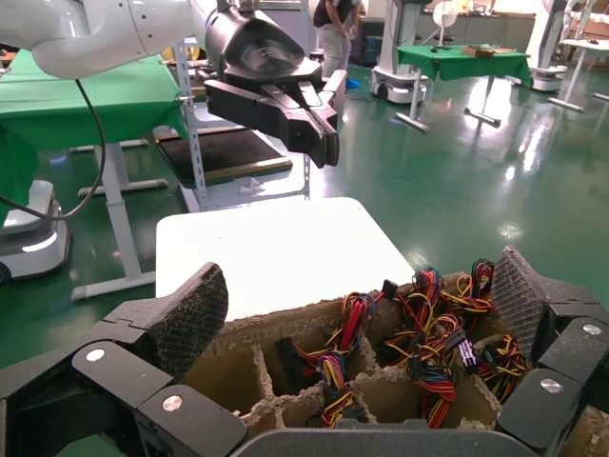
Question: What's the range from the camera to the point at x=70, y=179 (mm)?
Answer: 2866 mm

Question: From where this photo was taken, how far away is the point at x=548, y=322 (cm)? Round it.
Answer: 11 cm

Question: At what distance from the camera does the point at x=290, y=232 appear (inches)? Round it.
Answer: 45 in

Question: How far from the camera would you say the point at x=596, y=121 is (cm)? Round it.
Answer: 391 cm

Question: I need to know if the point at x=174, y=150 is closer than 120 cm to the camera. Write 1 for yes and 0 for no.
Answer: 0

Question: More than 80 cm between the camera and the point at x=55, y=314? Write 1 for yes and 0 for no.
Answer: 1

